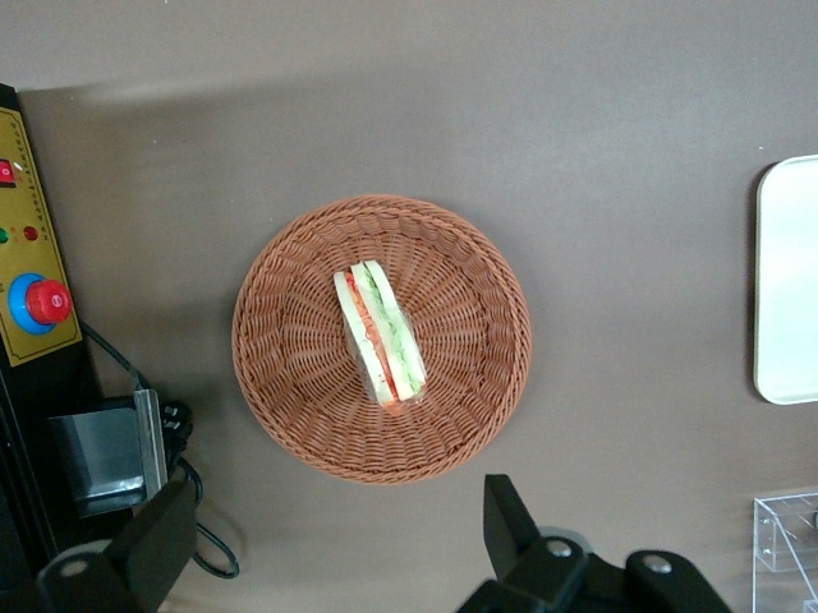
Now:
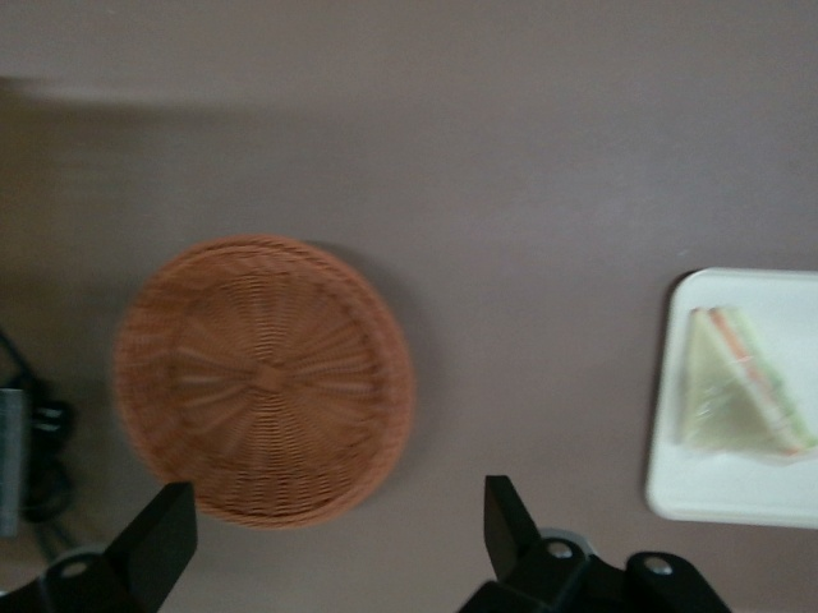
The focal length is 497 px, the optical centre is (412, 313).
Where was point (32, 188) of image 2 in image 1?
[114, 194]
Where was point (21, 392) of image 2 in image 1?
[150, 392]
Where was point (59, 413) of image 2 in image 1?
[176, 411]
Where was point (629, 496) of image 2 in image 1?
[737, 392]
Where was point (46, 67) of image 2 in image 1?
[110, 69]
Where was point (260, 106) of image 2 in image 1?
[328, 72]
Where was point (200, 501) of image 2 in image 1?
[335, 468]
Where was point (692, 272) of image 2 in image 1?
[773, 165]
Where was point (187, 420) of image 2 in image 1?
[305, 395]
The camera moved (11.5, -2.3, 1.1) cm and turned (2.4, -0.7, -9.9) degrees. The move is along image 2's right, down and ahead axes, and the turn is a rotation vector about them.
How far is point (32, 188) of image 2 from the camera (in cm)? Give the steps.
In image 1: (114, 194)
Lens distortion: small
With the camera's turn undone = (114, 194) rotated by (-2.4, 0.7, 9.9) degrees = (148, 169)
Disparity in x = 148 - 32 = 116 px
Pixels from centre = 148 - 412 = -264 px
Depth = (focal length * move right - pixels from centre * move ahead) / disparity = (497 * 11.5 - (-264) * 1.1) / 116 = (5715.5 - (-290.4)) / 116 = 6005.9 / 116 = 51.8 cm
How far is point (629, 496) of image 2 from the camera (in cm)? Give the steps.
In image 1: (737, 392)
Lens distortion: small
With the camera's turn undone = (737, 392) rotated by (-2.4, 0.7, 9.9) degrees = (728, 471)
Disparity in x = 728 - 629 = 99 px
Pixels from centre = 728 - 412 = 316 px
Depth = (focal length * move right - pixels from centre * move ahead) / disparity = (497 * 11.5 - 316 * 1.1) / 99 = (5715.5 - 347.6) / 99 = 5367.9 / 99 = 54.2 cm
